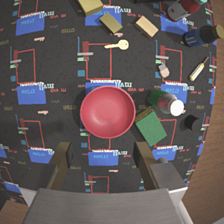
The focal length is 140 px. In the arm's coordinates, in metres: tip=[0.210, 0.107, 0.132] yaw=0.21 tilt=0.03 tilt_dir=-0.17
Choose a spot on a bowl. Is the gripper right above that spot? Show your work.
Bowl: at (107, 112)
Where the gripper would land: (101, 109)
Offset right in the image ~ 0.017 m
Offset up in the image ~ -0.007 m
Image right, in the arm's axes = (cos(yaw), sin(yaw)) = (cos(0.21), sin(0.21)) = (0.978, 0.208)
Image up, in the arm's axes = (-sin(yaw), cos(yaw)) = (-0.208, 0.978)
Move = offset right * image right + offset up * image up = 0.017 * (0.978, 0.208) + (-0.007) * (-0.208, 0.978) = (0.018, -0.003) m
Target = tip + move = (0.210, 0.107) + (0.018, -0.003) = (0.228, 0.104) m
Length of the move = sqrt(0.018**2 + (-0.003)**2) = 0.018 m
Lined up (within 0.02 m)? 0.018 < 0.02, so yes
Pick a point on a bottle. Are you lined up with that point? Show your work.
Bottle: at (165, 101)
Where the gripper would land: (101, 109)
Offset right in the image ~ 0.126 m
Offset up in the image ~ 0.041 m
Image right, in the arm's axes = (cos(yaw), sin(yaw)) = (cos(0.21), sin(0.21)) = (0.978, 0.208)
Image up, in the arm's axes = (-sin(yaw), cos(yaw)) = (-0.208, 0.978)
Move = offset right * image right + offset up * image up = 0.126 * (0.978, 0.208) + 0.041 * (-0.208, 0.978) = (0.115, 0.066) m
Target = tip + move = (0.210, 0.107) + (0.115, 0.066) = (0.325, 0.173) m
Length of the move = sqrt(0.115**2 + 0.066**2) = 0.133 m
Lined up (within 0.02 m)? 0.133 >= 0.02, so no
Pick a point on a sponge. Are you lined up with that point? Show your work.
Sponge: at (150, 126)
Where the gripper would land: (101, 109)
Offset right in the image ~ 0.123 m
Offset up in the image ~ -0.036 m
Image right, in the arm's axes = (cos(yaw), sin(yaw)) = (cos(0.21), sin(0.21)) = (0.978, 0.208)
Image up, in the arm's axes = (-sin(yaw), cos(yaw)) = (-0.208, 0.978)
Move = offset right * image right + offset up * image up = 0.123 * (0.978, 0.208) + (-0.036) * (-0.208, 0.978) = (0.128, -0.010) m
Target = tip + move = (0.210, 0.107) + (0.128, -0.010) = (0.338, 0.097) m
Length of the move = sqrt(0.128**2 + (-0.010)**2) = 0.128 m
Lined up (within 0.02 m)? 0.128 >= 0.02, so no
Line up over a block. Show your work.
Block: at (110, 23)
Where the gripper would land: (101, 109)
Offset right in the image ~ 0.024 m
Offset up in the image ~ 0.213 m
Image right, in the arm's axes = (cos(yaw), sin(yaw)) = (cos(0.21), sin(0.21)) = (0.978, 0.208)
Image up, in the arm's axes = (-sin(yaw), cos(yaw)) = (-0.208, 0.978)
Move = offset right * image right + offset up * image up = 0.024 * (0.978, 0.208) + 0.213 * (-0.208, 0.978) = (-0.021, 0.213) m
Target = tip + move = (0.210, 0.107) + (-0.021, 0.213) = (0.189, 0.320) m
Length of the move = sqrt((-0.021)**2 + 0.213**2) = 0.214 m
Lined up before the move (within 0.02 m)? 0.214 >= 0.02, so no
